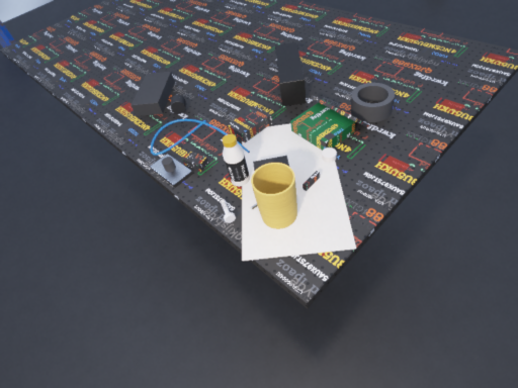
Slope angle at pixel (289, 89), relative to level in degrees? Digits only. 90
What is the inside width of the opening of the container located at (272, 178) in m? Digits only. 0.078
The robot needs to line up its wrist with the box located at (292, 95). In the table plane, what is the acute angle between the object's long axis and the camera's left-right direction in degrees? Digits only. 88
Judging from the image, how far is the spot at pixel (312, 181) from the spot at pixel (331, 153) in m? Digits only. 0.097
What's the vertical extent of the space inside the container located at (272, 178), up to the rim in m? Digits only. 0.112
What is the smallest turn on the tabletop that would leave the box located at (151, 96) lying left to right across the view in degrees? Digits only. 86
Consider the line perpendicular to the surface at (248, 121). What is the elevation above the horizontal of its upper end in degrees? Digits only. 90
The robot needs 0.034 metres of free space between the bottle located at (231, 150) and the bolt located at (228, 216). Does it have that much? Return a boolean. True
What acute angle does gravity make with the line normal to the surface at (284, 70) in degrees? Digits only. 0
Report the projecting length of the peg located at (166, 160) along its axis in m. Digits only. 0.027
